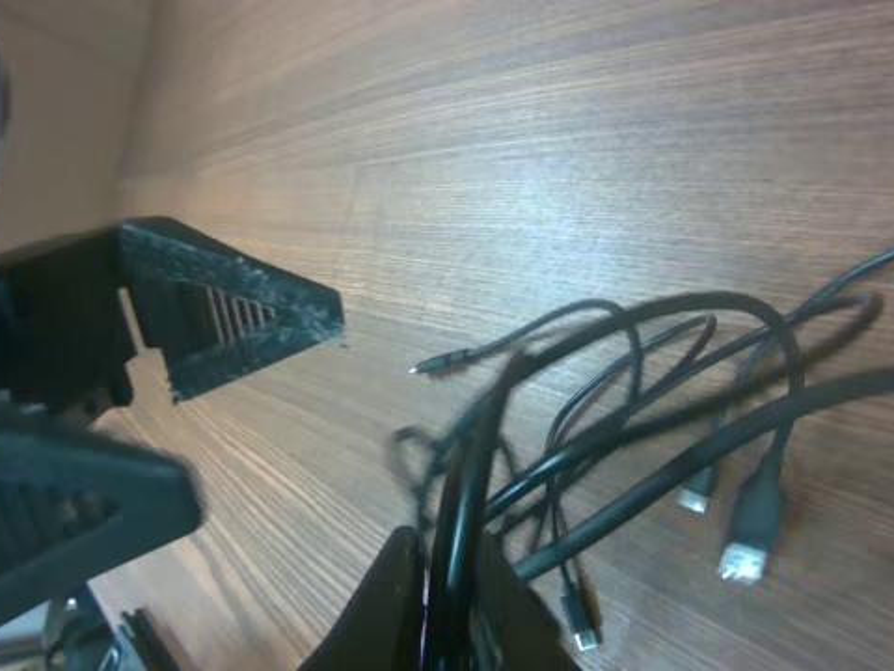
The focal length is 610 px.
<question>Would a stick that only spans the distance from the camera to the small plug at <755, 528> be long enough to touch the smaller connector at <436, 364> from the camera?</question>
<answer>no</answer>
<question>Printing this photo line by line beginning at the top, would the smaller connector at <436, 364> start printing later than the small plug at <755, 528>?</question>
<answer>no</answer>
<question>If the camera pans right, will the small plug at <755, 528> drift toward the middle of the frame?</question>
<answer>yes</answer>
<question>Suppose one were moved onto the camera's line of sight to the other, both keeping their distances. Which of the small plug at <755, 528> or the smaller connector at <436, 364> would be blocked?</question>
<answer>the smaller connector</answer>
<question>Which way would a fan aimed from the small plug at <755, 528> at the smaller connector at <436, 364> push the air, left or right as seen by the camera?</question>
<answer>left</answer>
